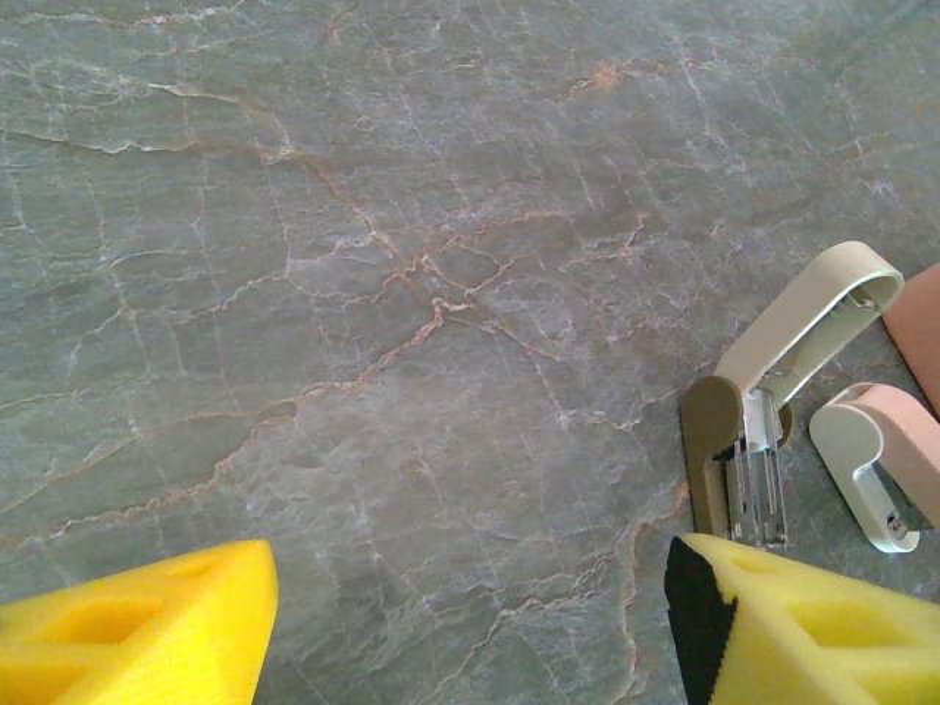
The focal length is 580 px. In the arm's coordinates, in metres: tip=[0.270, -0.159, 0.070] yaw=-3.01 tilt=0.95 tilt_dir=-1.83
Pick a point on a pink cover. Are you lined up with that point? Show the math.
Pink cover: pixel (912, 322)
Where the gripper would land if lowered vertically: (361, 579)
Error right in the image ≈ 0.259 m
Error up in the image ≈ 0.116 m
Image right, in the arm's axes = (cos(yaw), sin(yaw)) = (cos(-3.01), sin(-3.01)) = (-0.991, -0.131)
Image up, in the arm's axes = (-sin(yaw), cos(yaw)) = (0.131, -0.991)
Move = error right × image right + error up × image up = 0.259 × (-0.991, -0.131) + 0.116 × (0.131, -0.991) = (-0.241, -0.149) m
Target = tip + move = (0.270, -0.159) + (-0.241, -0.149) = (0.029, -0.308) m
Distance to move = √((-0.241)² + (-0.149)²) = 0.283 m
Lined up (within 0.02 m)? 0.283 ≥ 0.02, so no
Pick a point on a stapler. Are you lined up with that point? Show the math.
Stapler: pixel (736, 414)
Where the gripper would land if lowered vertically: (361, 579)
Error right in the image ≈ 0.115 m
Error up in the image ≈ 0.050 m
Image right, in the arm's axes = (cos(yaw), sin(yaw)) = (cos(-3.01), sin(-3.01)) = (-0.991, -0.131)
Image up, in the arm's axes = (-sin(yaw), cos(yaw)) = (0.131, -0.991)
Move = error right × image right + error up × image up = 0.115 × (-0.991, -0.131) + 0.050 × (0.131, -0.991) = (-0.107, -0.065) m
Target = tip + move = (0.270, -0.159) + (-0.107, -0.065) = (0.163, -0.224) m
Distance to move = √((-0.107)² + (-0.065)²) = 0.125 m
Lined up (within 0.02 m)? 0.125 ≥ 0.02, so no
